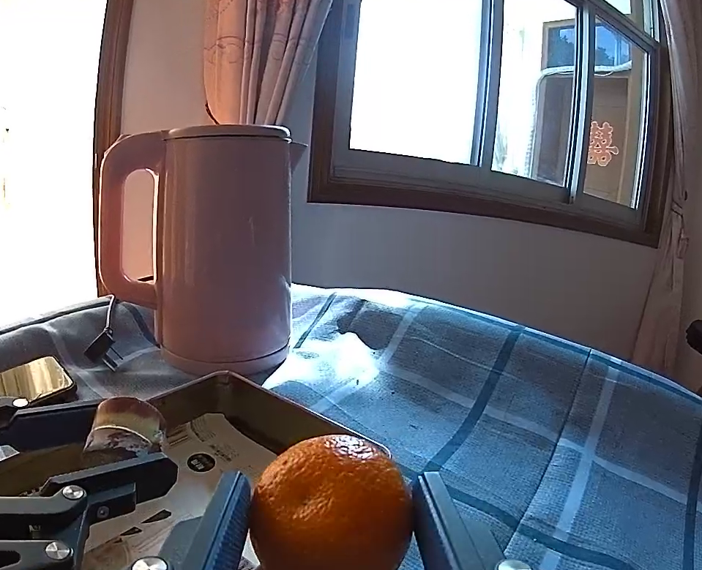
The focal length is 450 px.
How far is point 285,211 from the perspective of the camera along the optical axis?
16.10 inches

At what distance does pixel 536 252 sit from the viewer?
5.158 feet

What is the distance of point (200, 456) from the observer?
27.4 cm

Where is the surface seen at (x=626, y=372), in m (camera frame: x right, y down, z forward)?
(0.251, 0.068, 0.347)

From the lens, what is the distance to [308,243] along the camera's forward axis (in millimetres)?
1197

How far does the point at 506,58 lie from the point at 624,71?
0.853 metres

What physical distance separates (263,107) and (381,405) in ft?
2.650

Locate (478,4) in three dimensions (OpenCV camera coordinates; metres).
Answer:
(0.442, -0.996, 1.302)

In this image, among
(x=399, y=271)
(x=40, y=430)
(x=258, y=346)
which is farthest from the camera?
(x=399, y=271)

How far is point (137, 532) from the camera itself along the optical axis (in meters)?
0.200

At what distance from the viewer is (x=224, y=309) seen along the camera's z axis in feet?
1.282

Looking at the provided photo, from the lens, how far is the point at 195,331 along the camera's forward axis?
1.283 feet

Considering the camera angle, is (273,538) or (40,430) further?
(40,430)

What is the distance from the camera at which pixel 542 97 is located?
5.050 feet

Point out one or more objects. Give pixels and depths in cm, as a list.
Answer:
- tray (249, 386): 29.8 cm

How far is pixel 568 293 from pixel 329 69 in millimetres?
1278

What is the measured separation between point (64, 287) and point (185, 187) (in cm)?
86.4

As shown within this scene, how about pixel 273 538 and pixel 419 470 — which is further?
pixel 419 470
